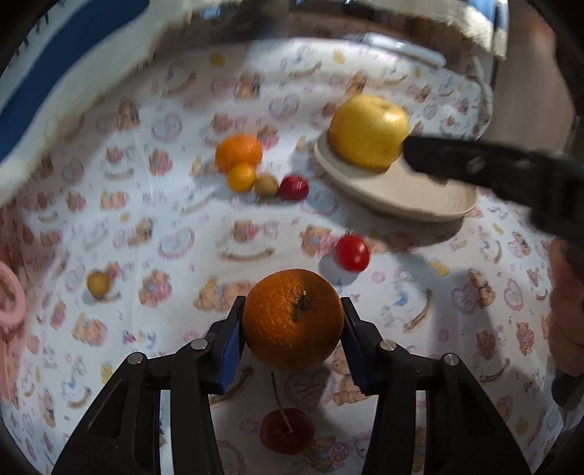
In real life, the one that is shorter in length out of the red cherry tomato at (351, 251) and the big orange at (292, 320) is the red cherry tomato.
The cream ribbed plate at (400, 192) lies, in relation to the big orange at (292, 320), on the right side of it in the image.
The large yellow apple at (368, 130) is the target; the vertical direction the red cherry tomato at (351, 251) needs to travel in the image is up.
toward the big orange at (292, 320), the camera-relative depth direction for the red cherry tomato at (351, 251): closer
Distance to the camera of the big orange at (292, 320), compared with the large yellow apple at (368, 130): closer.
